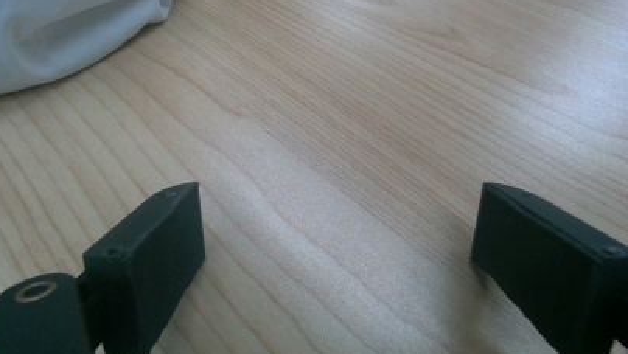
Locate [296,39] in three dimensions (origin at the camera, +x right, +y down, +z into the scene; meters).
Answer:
(-0.008, -0.060, 0.146)

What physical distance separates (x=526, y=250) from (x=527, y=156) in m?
0.061

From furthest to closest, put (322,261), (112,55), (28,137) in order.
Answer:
(112,55) → (28,137) → (322,261)

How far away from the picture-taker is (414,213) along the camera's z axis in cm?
10.7

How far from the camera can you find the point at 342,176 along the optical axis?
11.3 cm

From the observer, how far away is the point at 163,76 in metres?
0.135

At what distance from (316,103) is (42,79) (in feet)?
0.349

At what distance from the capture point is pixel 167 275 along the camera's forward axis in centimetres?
6.9

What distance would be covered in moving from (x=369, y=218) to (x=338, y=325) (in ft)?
0.108

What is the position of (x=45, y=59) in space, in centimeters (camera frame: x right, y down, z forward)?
(-10.2, -4.5, 12.7)

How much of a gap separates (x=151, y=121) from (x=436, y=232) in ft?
0.348

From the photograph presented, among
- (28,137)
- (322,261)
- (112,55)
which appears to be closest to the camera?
(322,261)

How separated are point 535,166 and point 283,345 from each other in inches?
3.95

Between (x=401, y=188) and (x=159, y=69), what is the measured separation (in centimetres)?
10.7

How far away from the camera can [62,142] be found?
0.119m

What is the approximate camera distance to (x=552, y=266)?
0.211ft

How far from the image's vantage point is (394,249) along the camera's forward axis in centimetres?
10.1

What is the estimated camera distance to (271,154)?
117 millimetres

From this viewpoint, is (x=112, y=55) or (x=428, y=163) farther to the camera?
(x=112, y=55)

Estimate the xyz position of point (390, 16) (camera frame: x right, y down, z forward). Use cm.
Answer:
(3.5, -7.4, 15.4)

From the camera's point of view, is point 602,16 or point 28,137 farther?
point 602,16

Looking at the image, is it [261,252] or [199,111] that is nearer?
[261,252]

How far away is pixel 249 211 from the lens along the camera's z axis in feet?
0.350
